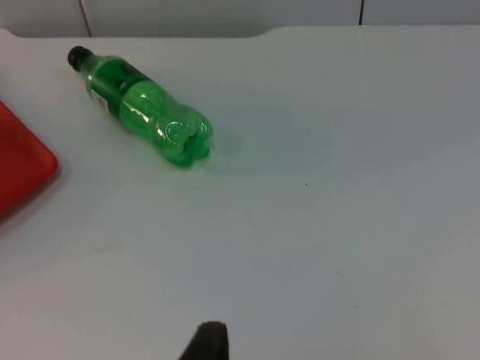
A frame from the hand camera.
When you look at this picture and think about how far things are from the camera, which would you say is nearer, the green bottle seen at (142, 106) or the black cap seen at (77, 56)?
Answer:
green bottle
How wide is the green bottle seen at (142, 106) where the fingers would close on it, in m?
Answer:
0.058
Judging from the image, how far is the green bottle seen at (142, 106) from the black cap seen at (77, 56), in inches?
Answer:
6.1
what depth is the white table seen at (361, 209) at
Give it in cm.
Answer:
50.8
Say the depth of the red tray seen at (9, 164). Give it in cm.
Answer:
56.8
